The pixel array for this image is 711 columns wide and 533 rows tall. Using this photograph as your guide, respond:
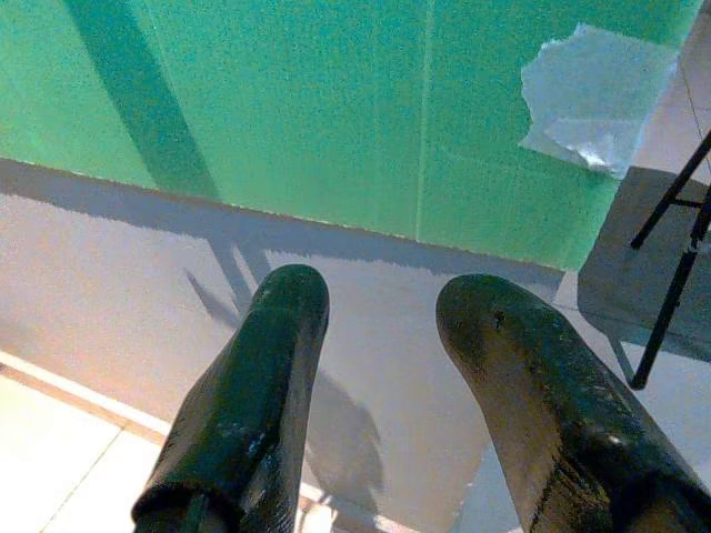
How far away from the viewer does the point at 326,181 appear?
223 mm

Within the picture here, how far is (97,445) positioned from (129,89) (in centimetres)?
79.0

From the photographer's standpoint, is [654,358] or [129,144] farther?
[654,358]

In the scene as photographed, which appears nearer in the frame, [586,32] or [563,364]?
[563,364]

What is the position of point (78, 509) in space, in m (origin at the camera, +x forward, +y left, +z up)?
(0.748, 0.459, -0.409)

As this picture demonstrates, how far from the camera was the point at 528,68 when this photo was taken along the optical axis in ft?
0.503

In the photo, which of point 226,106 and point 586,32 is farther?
point 226,106

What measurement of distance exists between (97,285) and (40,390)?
58.8cm

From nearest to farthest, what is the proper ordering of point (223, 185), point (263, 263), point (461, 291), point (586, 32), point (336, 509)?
point (461, 291), point (586, 32), point (223, 185), point (263, 263), point (336, 509)

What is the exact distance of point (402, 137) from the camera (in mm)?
190

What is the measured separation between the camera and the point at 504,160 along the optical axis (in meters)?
0.179

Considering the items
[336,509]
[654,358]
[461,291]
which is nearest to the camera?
[461,291]

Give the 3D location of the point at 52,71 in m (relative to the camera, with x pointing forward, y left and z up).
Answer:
(0.244, 0.164, 0.105)

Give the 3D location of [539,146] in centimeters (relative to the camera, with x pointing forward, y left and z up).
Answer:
(17.0, -7.0, 4.5)

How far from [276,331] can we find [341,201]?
0.162 meters

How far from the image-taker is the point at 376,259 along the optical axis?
0.258 m

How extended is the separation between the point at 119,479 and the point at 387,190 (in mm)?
805

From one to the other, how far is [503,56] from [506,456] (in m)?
0.132

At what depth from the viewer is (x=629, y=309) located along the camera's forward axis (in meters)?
0.902

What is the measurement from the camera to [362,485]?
0.571 meters

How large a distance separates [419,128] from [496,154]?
33mm

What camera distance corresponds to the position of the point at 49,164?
30.8cm

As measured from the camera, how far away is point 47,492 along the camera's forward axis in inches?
30.24
